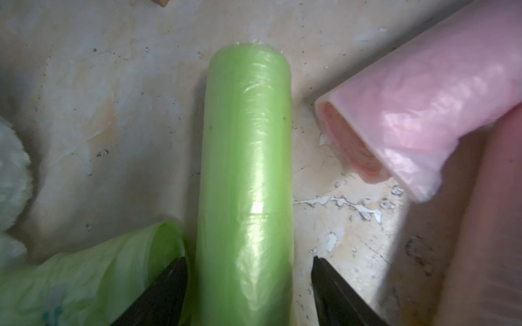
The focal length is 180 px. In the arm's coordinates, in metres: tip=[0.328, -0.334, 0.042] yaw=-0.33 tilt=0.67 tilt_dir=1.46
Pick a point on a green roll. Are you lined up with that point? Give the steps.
Green roll: at (245, 141)
Spot straight below the gripper: (252, 267)
Error right in the image ≈ 0.000 m
Error up in the image ≈ 0.057 m
Image right, in the arm's axes = (cos(yaw), sin(yaw)) = (cos(-0.33), sin(-0.33)) = (0.946, -0.324)
Image up, in the arm's axes = (-sin(yaw), cos(yaw)) = (0.324, 0.946)
Move = error right × image right + error up × image up = 0.000 × (0.946, -0.324) + 0.057 × (0.324, 0.946) = (0.018, 0.054) m
Target = tip + move = (0.328, -0.334) + (0.018, 0.054) = (0.346, -0.280) m
Length of the move = √(0.018² + 0.054²) = 0.057 m
Lined up (within 0.02 m)? 0.057 ≥ 0.02, so no
